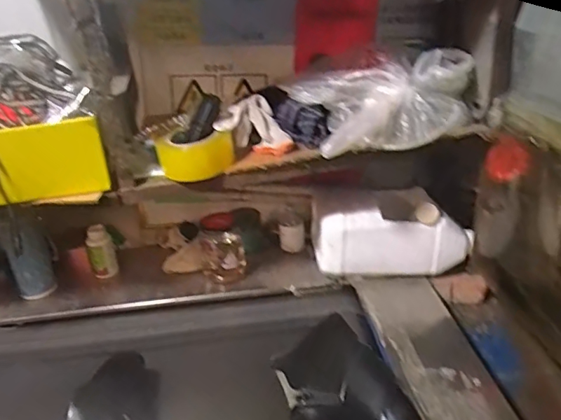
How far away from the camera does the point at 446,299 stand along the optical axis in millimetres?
964

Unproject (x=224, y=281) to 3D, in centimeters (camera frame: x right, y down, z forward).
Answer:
(-10.9, 13.9, 99.2)

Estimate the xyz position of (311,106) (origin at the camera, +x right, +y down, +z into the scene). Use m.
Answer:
(0.051, -0.171, 0.842)

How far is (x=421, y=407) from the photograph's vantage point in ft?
2.285

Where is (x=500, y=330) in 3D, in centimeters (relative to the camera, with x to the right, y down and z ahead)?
(37.9, 20.9, 90.8)

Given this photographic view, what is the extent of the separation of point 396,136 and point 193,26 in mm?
420

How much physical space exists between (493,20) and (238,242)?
56.6 centimetres

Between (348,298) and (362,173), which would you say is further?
(362,173)

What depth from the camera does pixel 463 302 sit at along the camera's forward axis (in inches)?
37.97

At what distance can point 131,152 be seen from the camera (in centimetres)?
89.0

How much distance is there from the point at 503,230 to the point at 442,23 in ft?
1.245

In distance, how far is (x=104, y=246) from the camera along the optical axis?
1000 mm

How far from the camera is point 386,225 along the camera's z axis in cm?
91.4

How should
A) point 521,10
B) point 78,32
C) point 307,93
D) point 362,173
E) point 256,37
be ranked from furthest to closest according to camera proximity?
point 362,173 > point 256,37 > point 307,93 > point 521,10 > point 78,32

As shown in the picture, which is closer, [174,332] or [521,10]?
[521,10]

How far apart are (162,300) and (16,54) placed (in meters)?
0.518

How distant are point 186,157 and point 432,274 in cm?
49.7

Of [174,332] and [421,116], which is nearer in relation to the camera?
[421,116]

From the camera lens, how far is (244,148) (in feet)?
2.809

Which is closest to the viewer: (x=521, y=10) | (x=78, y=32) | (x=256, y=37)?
(x=78, y=32)

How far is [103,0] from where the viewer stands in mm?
677

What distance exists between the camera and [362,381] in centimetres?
63.0

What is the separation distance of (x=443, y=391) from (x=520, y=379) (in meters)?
0.170
